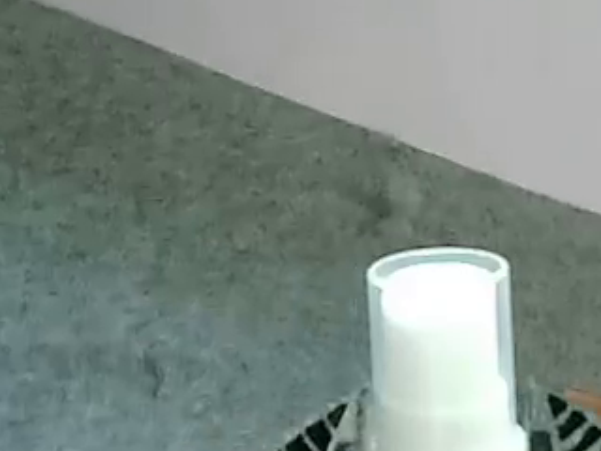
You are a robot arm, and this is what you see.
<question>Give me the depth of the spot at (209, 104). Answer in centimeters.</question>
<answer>Around 46.5 cm.</answer>
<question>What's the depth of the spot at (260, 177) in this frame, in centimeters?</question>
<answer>Around 43.2 cm.</answer>
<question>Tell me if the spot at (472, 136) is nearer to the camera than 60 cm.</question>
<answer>Yes.</answer>
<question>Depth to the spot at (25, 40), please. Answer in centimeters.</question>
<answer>Around 46.8 cm.</answer>
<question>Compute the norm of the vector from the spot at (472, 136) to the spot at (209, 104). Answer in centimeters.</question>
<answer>Around 14.1 cm.</answer>
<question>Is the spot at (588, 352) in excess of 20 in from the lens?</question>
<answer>No.</answer>
